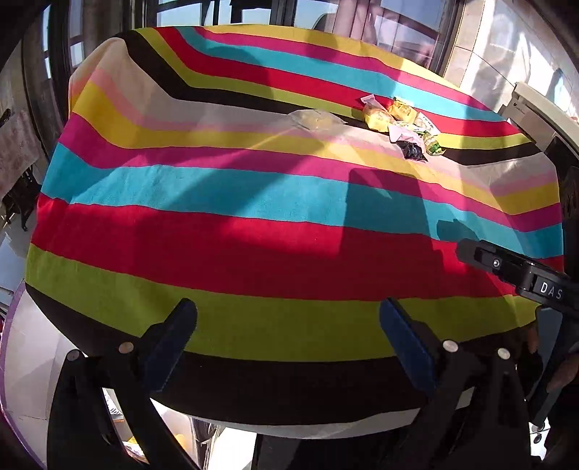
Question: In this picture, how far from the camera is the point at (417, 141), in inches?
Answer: 12.5 in or so.

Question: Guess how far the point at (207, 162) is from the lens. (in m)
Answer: Around 0.227 m.

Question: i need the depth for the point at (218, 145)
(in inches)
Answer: The depth is 9.9 in.

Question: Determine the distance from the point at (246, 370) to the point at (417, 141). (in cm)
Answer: Around 40.7 cm.

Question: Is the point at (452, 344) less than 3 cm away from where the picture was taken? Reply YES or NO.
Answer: NO

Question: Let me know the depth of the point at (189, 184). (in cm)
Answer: I'd say 20.2 cm.

